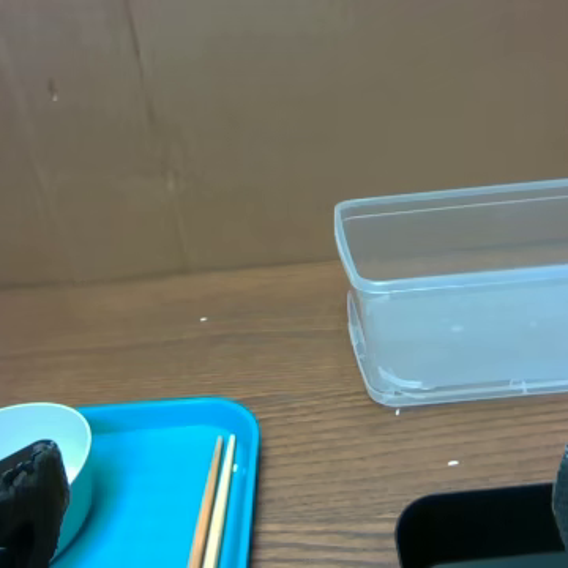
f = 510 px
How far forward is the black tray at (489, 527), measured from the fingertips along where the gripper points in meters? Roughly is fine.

0.11

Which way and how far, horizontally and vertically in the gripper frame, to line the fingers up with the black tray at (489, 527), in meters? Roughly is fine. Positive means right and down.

(+0.09, +0.15)

